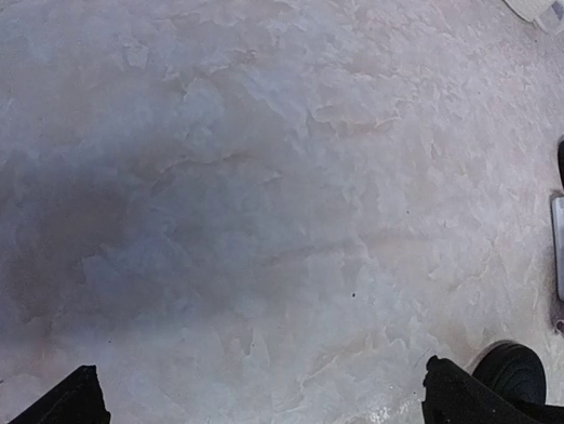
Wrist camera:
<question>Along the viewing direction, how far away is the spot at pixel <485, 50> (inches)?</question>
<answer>14.4 inches</answer>
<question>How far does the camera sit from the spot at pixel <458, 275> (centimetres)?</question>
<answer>26.5 centimetres</answer>
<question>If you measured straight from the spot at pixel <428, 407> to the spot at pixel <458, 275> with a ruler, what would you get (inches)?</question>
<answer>7.6 inches</answer>
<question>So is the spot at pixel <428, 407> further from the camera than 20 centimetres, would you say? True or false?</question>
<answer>false</answer>
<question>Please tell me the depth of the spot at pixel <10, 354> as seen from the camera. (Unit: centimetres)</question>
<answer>14.8 centimetres</answer>
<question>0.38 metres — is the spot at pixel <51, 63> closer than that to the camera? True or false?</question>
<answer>true</answer>
